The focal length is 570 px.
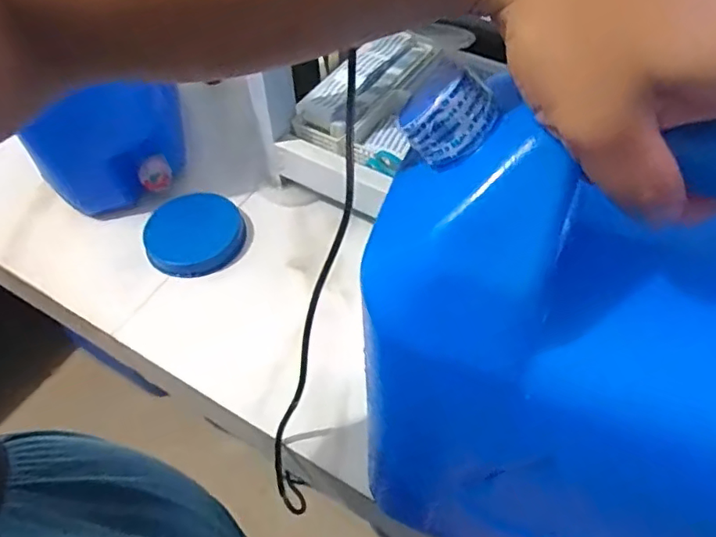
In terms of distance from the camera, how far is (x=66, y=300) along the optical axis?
66.5 cm

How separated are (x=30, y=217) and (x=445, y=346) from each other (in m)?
0.723

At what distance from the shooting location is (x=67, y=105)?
24.70 inches

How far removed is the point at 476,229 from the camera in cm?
22.3

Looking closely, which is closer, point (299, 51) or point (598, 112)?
point (598, 112)

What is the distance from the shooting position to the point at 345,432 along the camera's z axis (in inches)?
21.89

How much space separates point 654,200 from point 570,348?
0.225ft

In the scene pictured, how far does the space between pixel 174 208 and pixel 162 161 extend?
6.0 centimetres

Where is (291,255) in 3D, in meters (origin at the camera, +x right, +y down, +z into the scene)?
(-0.081, -0.016, 0.698)

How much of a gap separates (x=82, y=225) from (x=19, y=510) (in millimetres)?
522

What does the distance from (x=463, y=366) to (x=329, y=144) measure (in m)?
0.501

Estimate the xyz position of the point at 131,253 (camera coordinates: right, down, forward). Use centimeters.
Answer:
(-27.6, -1.9, 69.3)

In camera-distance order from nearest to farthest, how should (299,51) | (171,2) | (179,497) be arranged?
(171,2)
(299,51)
(179,497)

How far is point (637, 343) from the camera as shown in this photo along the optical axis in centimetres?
24.1

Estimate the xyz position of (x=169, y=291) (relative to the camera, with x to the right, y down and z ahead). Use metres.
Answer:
(-0.226, 0.028, 0.680)

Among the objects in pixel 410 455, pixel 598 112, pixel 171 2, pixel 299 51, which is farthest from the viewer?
pixel 410 455

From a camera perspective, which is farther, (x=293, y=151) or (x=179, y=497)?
(x=293, y=151)

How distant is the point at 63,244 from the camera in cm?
73.3

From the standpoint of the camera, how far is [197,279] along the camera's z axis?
2.250ft

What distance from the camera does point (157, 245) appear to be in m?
0.689

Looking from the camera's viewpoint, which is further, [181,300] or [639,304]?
[181,300]

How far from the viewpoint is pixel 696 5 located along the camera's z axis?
165mm

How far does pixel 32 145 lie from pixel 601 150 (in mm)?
661
